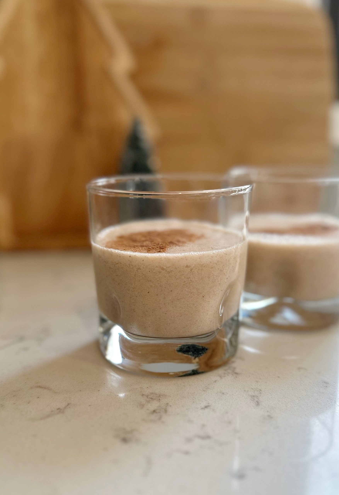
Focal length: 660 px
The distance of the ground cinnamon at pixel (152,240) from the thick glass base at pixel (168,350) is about 2.2 inches.
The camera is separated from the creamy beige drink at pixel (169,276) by 12.4 inches.
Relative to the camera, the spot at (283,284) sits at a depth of 15.0 inches.
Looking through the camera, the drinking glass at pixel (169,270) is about 12.4 inches away.
